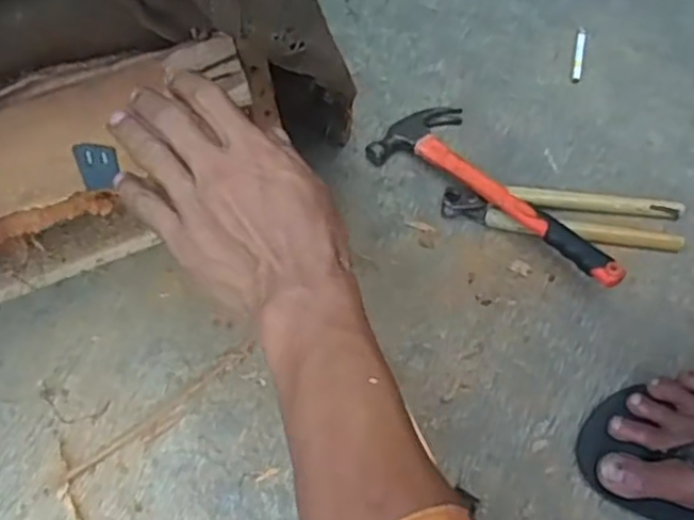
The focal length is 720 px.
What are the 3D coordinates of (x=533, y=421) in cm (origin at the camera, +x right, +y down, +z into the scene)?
(15.7, 13.6, 60.9)

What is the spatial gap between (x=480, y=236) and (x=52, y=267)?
1.307 feet

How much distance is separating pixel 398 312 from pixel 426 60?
0.291 metres

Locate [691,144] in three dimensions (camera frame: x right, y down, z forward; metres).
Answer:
(0.345, -0.116, 0.723)

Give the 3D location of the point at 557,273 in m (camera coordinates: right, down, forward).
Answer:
(0.194, 0.012, 0.665)

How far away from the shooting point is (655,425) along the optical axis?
0.575 meters

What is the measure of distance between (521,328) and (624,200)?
161 mm

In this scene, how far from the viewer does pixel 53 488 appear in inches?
23.55

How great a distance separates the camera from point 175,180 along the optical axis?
39.5 centimetres

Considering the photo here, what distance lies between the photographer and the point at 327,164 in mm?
726

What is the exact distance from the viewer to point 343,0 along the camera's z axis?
0.818 metres

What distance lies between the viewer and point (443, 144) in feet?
2.308

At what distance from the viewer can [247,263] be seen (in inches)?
15.02

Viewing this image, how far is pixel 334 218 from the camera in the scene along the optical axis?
392 mm

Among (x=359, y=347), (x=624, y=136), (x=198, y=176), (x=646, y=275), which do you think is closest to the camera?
(x=359, y=347)

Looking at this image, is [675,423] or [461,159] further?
[461,159]

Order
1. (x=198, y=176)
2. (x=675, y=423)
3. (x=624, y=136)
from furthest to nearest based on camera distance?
1. (x=624, y=136)
2. (x=675, y=423)
3. (x=198, y=176)

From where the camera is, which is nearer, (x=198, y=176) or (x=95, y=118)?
(x=198, y=176)

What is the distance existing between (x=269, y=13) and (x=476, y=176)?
30.8 cm

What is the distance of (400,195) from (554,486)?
300 millimetres

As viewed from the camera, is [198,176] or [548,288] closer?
[198,176]

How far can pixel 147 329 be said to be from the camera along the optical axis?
0.656 metres

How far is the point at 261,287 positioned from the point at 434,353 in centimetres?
29.5
